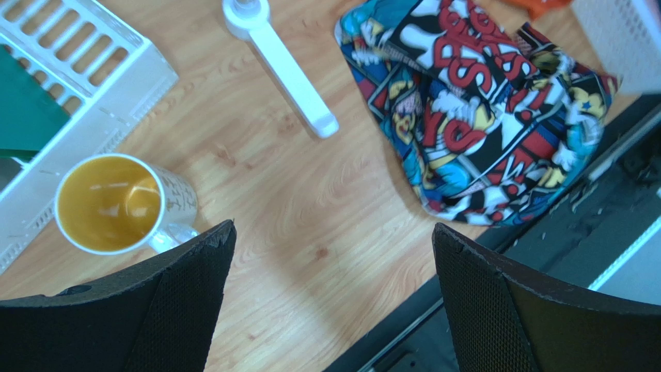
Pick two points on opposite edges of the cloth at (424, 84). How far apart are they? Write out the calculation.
Real size ≈ 35.6 cm
Endpoints: (336, 29), (574, 178)
Size in pixels = √((574 - 336)² + (178 - 29)²) = 281 px
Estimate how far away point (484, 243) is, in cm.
46.1
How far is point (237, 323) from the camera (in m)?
0.40
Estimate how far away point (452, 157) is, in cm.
38.4
